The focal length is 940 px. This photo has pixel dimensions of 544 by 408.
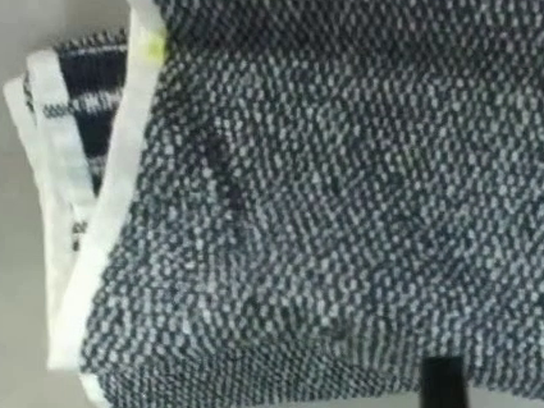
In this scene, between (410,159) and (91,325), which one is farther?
(91,325)

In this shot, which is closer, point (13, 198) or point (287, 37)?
point (287, 37)

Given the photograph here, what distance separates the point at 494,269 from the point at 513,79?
53 millimetres

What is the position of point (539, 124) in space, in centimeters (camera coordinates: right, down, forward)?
(7.3, -2.2, 25.4)

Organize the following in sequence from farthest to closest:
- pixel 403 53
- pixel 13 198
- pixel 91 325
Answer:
pixel 13 198 > pixel 91 325 > pixel 403 53

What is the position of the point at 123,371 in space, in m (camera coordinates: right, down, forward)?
(-0.046, 0.054, 0.306)

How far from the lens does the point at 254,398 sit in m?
0.311

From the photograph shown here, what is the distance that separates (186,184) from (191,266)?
0.080ft

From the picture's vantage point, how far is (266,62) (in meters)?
0.272

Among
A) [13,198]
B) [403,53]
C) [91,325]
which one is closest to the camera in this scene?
[403,53]

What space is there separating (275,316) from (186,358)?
0.035 meters

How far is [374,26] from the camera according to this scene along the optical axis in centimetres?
25.9

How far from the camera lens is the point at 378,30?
260mm

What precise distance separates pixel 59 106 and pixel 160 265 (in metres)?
0.065

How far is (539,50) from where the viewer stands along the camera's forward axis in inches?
9.80

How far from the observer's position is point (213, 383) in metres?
0.306

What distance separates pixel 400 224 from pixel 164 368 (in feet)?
0.297

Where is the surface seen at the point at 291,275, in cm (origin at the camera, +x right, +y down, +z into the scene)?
(0.6, 2.1, 27.8)

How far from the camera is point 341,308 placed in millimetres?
275

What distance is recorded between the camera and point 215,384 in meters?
0.306

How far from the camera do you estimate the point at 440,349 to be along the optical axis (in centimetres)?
26.7

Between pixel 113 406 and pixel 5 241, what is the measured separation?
0.296 ft
